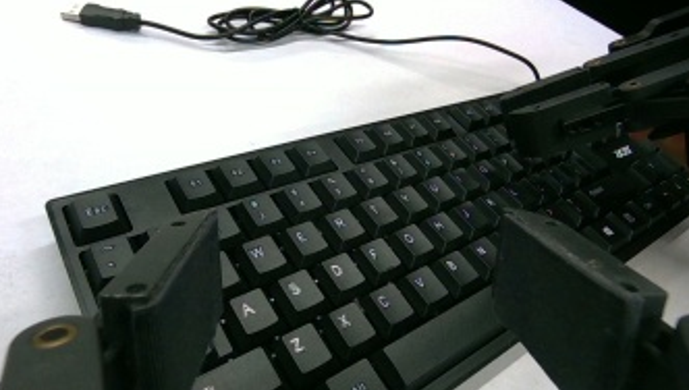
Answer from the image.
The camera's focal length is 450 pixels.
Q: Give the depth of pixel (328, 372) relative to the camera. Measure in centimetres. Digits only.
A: 14.8
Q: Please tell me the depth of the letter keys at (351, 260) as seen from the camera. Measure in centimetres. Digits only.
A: 17.5
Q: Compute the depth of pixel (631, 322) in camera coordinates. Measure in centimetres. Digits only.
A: 6.6
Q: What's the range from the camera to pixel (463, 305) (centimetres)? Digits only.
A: 17.7
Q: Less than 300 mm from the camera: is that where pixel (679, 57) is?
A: Yes.
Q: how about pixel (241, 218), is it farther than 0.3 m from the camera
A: No.
